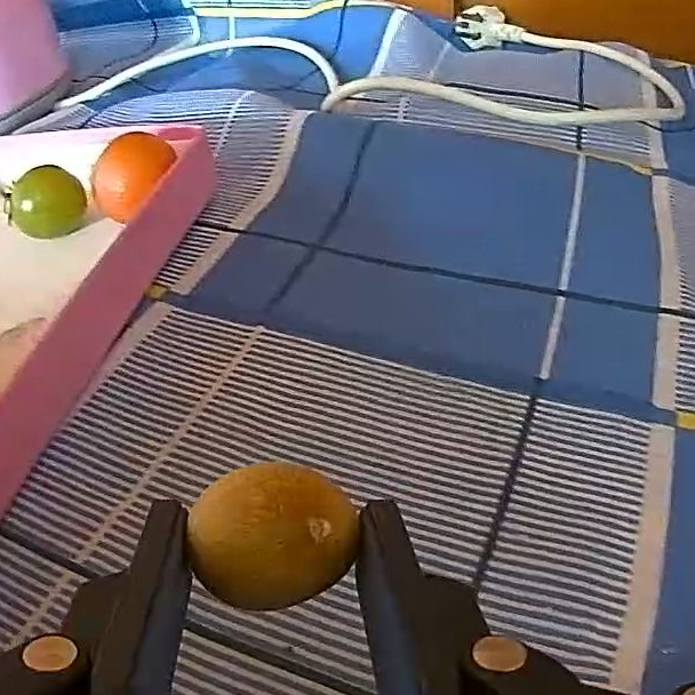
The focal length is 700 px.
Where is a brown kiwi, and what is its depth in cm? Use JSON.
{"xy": [274, 550], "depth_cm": 10.5}
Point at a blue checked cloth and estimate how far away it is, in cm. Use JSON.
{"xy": [686, 358], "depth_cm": 20.4}
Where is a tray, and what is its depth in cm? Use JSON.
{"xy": [70, 358], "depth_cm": 20.7}
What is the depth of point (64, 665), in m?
0.074
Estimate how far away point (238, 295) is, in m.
0.254
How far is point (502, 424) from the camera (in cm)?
19.4
